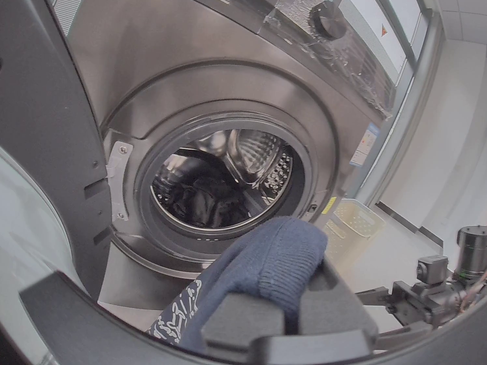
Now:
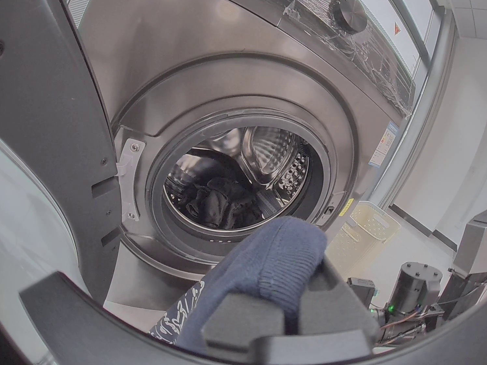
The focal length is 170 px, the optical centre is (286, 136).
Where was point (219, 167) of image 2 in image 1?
[205, 167]
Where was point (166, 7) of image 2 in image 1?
[152, 15]
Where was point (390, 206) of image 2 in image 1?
[376, 204]
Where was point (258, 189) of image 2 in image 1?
[244, 188]
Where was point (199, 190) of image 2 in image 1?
[185, 189]
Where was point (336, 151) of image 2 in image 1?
[317, 152]
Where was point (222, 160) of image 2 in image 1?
[208, 160]
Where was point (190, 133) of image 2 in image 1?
[176, 135]
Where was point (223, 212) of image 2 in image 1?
[210, 211]
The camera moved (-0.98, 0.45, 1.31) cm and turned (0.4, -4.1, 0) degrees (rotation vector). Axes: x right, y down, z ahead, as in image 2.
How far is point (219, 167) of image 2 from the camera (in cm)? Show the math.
In image 1: (205, 167)
Lens distortion: too large to triangulate
Estimated depth ≈ 52.5 cm
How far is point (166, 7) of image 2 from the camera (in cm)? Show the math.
In image 1: (152, 15)
Lens distortion: too large to triangulate
Estimated depth ≈ 12.2 cm
